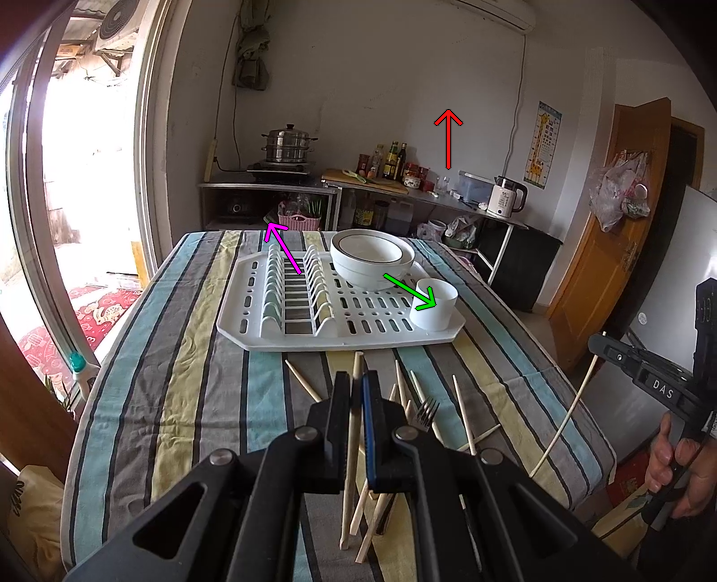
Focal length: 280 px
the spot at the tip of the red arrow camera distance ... 53.9 inches
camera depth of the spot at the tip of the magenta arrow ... 54.0 inches
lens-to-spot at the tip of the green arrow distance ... 15.7 inches
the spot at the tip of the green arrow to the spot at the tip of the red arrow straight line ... 65.5 inches
